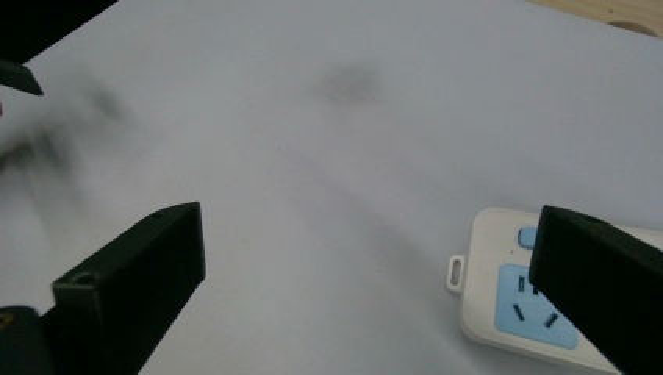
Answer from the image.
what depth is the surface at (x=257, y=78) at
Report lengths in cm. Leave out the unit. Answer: 33.4
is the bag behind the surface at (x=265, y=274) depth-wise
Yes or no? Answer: not visible
